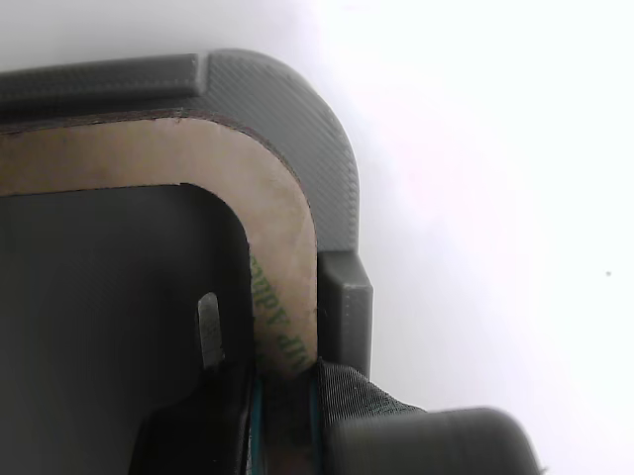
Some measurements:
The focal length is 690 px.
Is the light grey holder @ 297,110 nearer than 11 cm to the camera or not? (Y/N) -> N.
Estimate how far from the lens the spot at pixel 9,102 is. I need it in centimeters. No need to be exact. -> The depth is 11 cm.
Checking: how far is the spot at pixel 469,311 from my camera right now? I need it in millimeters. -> Estimated at 216 mm.
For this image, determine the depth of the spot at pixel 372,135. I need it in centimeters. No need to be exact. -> The depth is 20 cm.
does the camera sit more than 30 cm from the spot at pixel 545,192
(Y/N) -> N.
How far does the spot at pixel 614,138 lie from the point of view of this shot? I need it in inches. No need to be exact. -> Estimated at 8 in.
